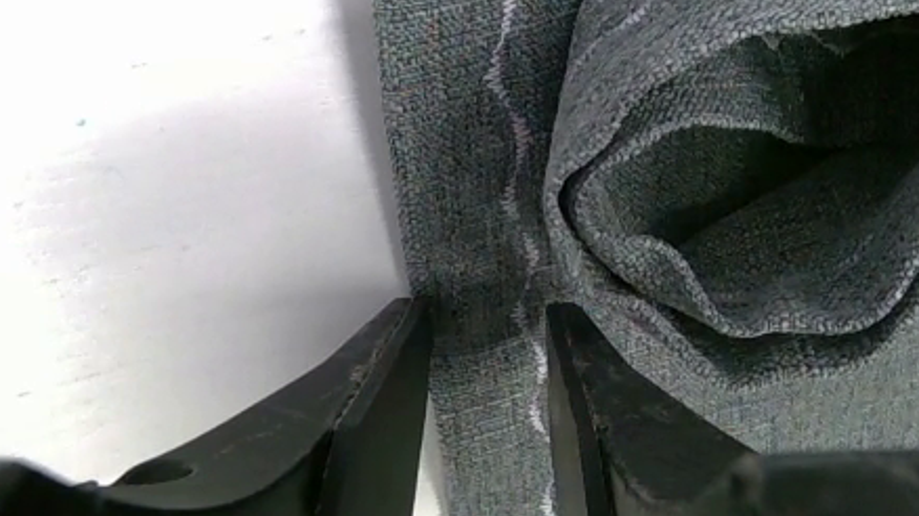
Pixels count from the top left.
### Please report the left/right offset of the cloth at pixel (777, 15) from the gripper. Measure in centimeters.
4.3 right

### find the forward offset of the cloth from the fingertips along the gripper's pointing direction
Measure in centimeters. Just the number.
1.5

